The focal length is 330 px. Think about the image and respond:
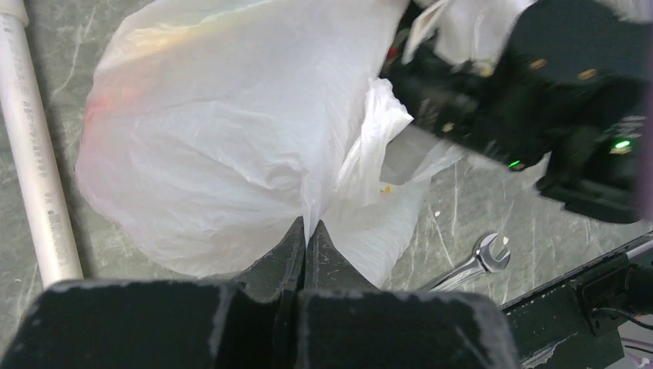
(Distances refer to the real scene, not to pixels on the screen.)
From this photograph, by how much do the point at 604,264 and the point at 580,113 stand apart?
411 millimetres

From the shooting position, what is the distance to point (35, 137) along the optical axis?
0.848 ft

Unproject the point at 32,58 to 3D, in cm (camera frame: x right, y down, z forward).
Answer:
(-25.6, -11.2, 28.7)

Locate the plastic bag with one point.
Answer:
(215, 131)

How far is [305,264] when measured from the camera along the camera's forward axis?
95mm

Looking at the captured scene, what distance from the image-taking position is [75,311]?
32mm

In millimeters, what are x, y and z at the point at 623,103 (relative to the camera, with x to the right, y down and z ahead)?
(148, -41, 163)

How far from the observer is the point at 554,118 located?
0.611 ft

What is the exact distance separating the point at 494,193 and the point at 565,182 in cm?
21.6

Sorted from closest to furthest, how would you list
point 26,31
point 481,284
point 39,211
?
point 39,211, point 26,31, point 481,284

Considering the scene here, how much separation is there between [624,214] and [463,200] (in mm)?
199

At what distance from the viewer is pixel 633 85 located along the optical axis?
15.4 cm

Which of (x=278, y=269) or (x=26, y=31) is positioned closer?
(x=278, y=269)

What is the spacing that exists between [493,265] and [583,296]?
0.150m

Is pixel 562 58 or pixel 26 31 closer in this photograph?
pixel 562 58

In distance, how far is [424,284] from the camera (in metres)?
0.379

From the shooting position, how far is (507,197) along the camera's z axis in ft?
1.408

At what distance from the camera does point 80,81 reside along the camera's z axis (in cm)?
29.6
